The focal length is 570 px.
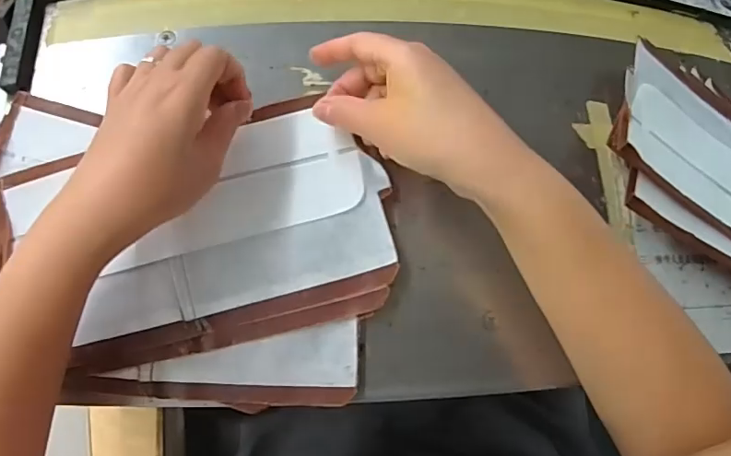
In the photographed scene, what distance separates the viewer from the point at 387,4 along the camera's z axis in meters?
0.368

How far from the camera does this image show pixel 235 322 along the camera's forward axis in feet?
0.996

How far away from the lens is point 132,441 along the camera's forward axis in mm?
394

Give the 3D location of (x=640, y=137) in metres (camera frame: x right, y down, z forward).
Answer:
(0.175, -0.060, 0.328)

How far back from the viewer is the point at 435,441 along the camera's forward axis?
502mm

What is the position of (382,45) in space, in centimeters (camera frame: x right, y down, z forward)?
(1.1, -9.6, 28.8)

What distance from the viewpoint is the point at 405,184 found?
342mm

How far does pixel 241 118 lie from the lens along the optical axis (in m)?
0.300

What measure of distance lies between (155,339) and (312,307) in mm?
90

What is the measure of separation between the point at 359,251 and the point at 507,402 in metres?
0.249

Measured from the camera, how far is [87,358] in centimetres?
29.4

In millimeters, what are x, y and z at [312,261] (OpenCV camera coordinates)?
(-29, 19, 312)

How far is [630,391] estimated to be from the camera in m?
0.265

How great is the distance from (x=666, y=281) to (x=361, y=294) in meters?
0.214

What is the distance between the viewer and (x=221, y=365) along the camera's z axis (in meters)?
0.300
